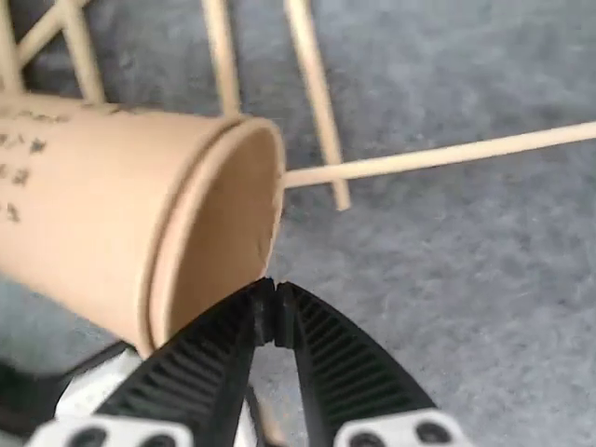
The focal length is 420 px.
Prompt: Depth of pixel (314, 33) from the viewer? Report lengths in centimetres. A rough figure will do. Write numbers in words.
Response: fourteen centimetres

Prompt: how far away is pixel (377, 263) from the camera in this shot
Report lengths in centimetres. A rough figure will do. Write numbers in words.
Response: eighteen centimetres

Prompt: Which one is more distant from the lens: pixel (358, 213) or pixel (480, 401)?
Response: pixel (480, 401)

Prompt: How far is pixel (430, 345) from me, looking through this camera? Report lengths in centimetres. A rough figure will do. Write numbers in words.
Response: twenty centimetres

Prompt: Estimate the distance between the camera and pixel (514, 50). Report lengths in centimetres. A rough figure will do. Write numbers in words.
Response: fourteen centimetres

Prompt: distance camera pixel (277, 73)
Report lengths in centimetres. A rough figure will do. Write numbers in words.
Response: fourteen centimetres

